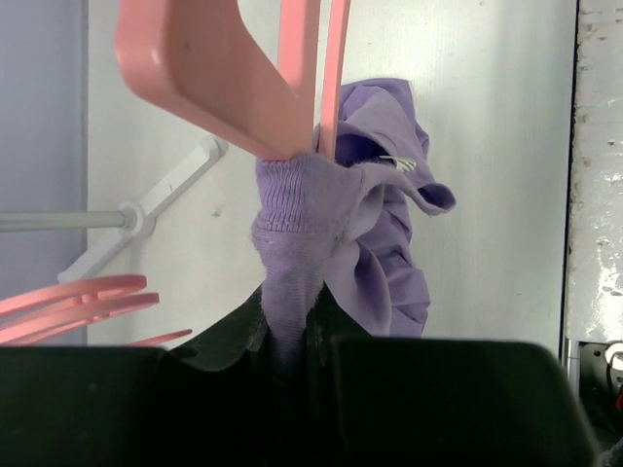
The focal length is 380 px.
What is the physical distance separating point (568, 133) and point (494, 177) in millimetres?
84

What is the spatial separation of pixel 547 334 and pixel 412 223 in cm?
19.2

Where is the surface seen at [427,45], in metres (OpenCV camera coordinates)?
(0.144, -0.232, 0.450)

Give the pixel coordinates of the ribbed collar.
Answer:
(292, 209)

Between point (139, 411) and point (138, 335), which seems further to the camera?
point (138, 335)

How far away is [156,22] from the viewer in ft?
0.149

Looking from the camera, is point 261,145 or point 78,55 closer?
point 261,145

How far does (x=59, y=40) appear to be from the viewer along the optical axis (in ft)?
2.026

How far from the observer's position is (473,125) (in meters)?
0.436

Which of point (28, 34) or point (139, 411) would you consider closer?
point (139, 411)

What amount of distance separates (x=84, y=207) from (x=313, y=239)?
690 mm

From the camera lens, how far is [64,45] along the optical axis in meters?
0.625

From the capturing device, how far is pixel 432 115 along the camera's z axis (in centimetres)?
45.1

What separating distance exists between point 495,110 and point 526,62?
5.8 cm

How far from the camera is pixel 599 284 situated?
0.399m

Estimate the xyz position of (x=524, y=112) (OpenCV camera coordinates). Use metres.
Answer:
(0.240, -0.141, 0.418)

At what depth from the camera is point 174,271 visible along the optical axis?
0.586 m

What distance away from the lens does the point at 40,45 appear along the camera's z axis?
0.588 m
